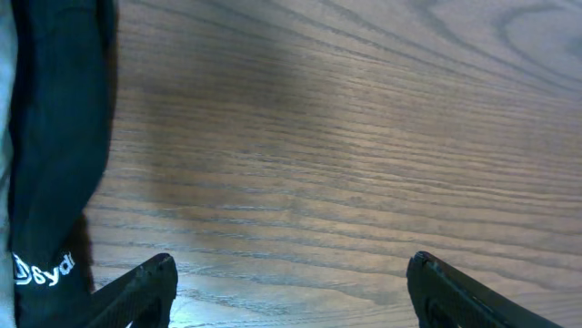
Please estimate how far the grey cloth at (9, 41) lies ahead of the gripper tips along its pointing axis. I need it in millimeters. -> 80 millimeters
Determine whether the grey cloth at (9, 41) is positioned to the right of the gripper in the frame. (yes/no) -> No
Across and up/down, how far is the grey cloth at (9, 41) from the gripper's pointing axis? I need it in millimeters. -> Left 135 millimeters, up 63 millimeters
